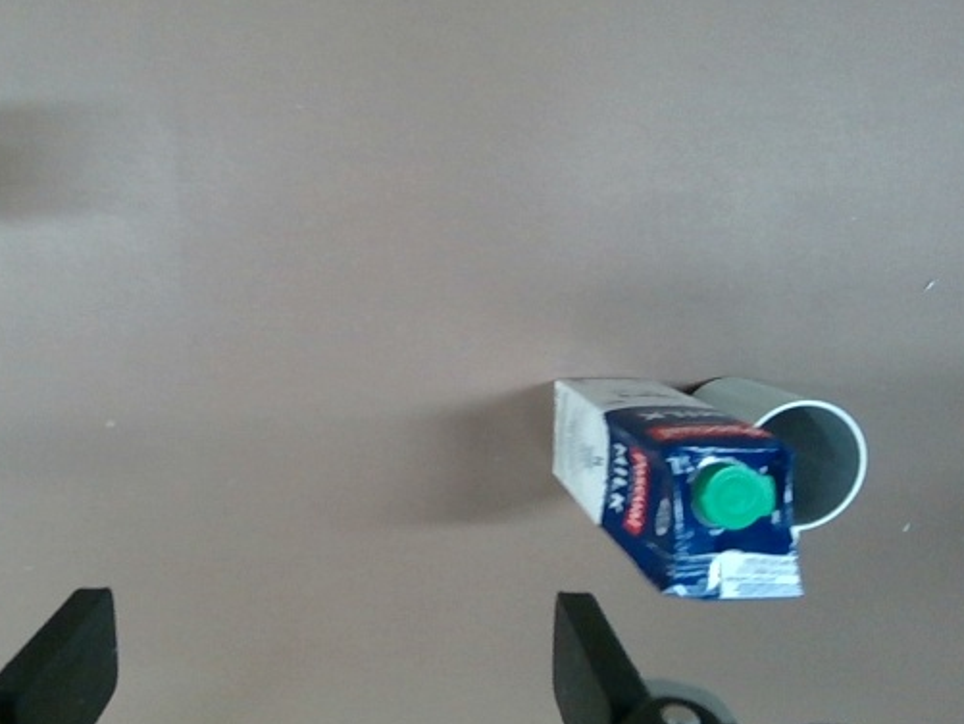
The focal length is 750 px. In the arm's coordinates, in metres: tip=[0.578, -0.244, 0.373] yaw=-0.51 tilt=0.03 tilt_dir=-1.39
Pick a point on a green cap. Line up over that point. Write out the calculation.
Green cap: at (732, 495)
Going straight down, the gripper lands at: (357, 381)
Gap right in the picture ≈ 0.179 m
Gap up in the picture ≈ -0.027 m
Picture right, in the arm's axes = (cos(yaw), sin(yaw)) = (cos(-0.51), sin(-0.51)) = (0.873, -0.488)
Picture up, in the arm's axes = (-sin(yaw), cos(yaw)) = (0.488, 0.873)
Move = gap right × picture right + gap up × picture up = 0.179 × (0.873, -0.488) + (-0.027) × (0.488, 0.873) = (0.143, -0.111) m
Target = tip + move = (0.578, -0.244) + (0.143, -0.111) = (0.721, -0.355) m
Length of the move = √(0.143² + (-0.111)²) = 0.181 m
Lined up to begin with (within 0.02 m)? 0.181 ≥ 0.02, so no
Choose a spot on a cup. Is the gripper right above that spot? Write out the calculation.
Cup: at (826, 438)
Going straight down, the gripper lands at: (357, 381)
Gap right in the picture ≈ 0.311 m
Gap up in the picture ≈ -0.033 m
Picture right, in the arm's axes = (cos(yaw), sin(yaw)) = (cos(-0.51), sin(-0.51)) = (0.873, -0.488)
Picture up, in the arm's axes = (-sin(yaw), cos(yaw)) = (0.488, 0.873)
Move = gap right × picture right + gap up × picture up = 0.311 × (0.873, -0.488) + (-0.033) × (0.488, 0.873) = (0.255, -0.181) m
Target = tip + move = (0.578, -0.244) + (0.255, -0.181) = (0.833, -0.425) m
Length of the move = √(0.255² + (-0.181)²) = 0.313 m
Lined up (within 0.02 m)? 0.313 ≥ 0.02, so no
